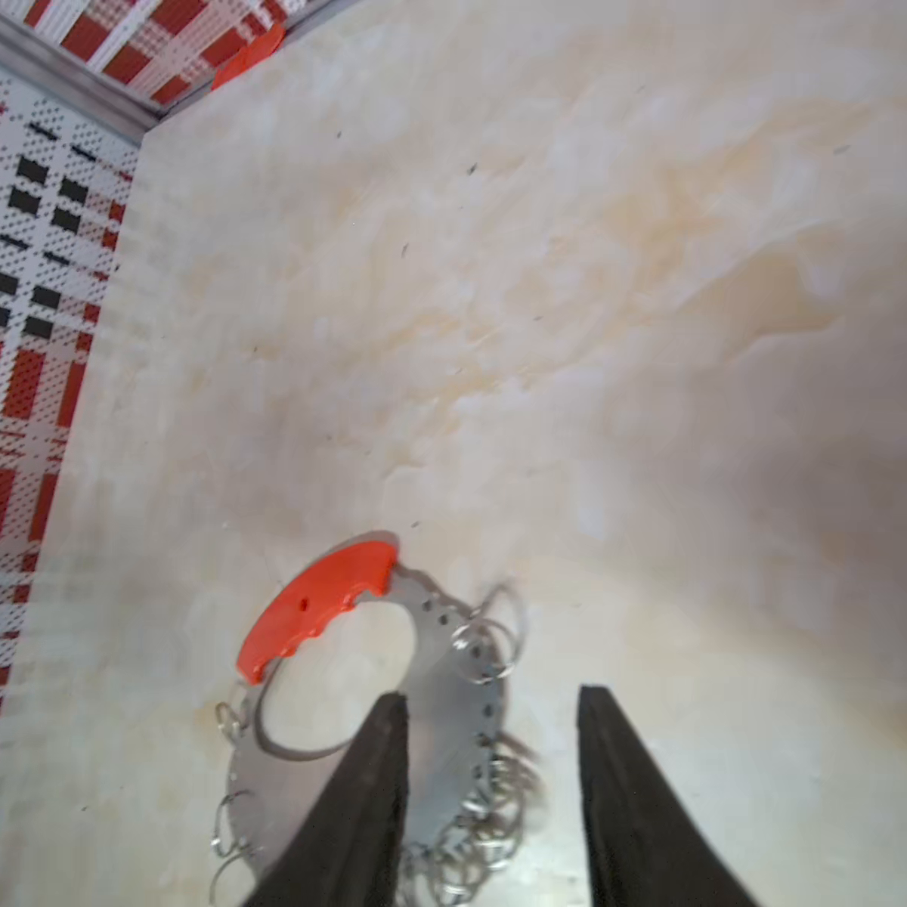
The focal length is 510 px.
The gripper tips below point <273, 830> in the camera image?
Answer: No.
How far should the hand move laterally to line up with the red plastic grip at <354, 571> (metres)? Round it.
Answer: Left 0.06 m.
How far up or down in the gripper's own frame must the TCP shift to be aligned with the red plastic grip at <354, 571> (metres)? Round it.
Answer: Down 0.06 m.
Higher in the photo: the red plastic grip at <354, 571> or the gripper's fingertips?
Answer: The red plastic grip at <354, 571>.
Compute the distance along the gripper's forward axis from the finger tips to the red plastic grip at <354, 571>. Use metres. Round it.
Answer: 0.12 m.
